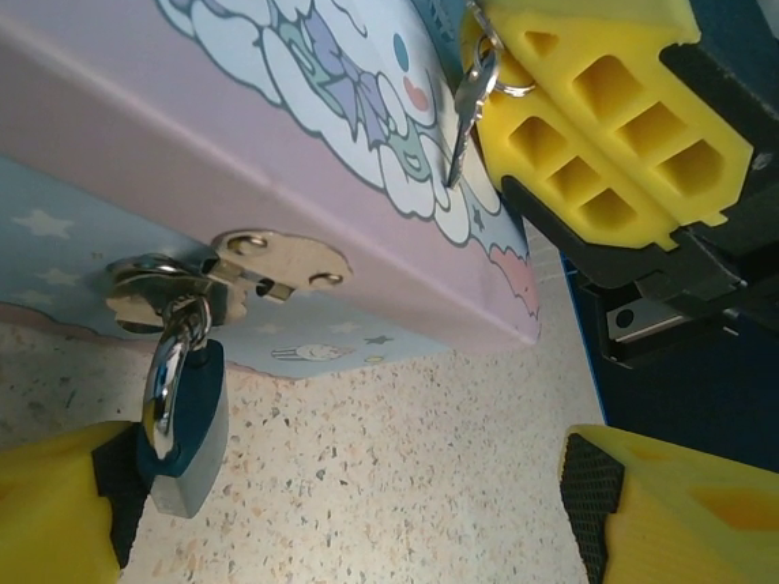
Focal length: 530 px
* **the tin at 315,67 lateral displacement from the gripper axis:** Left: 0.5 cm.
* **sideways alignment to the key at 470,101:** Right: 2.3 cm.
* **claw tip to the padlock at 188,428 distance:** 2.8 cm.
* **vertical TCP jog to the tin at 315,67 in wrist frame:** Up: 6.3 cm.
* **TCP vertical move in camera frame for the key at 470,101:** Up.
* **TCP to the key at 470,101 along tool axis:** 4.1 cm.
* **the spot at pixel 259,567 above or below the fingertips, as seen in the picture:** Below.
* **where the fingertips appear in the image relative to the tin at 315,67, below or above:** Below.
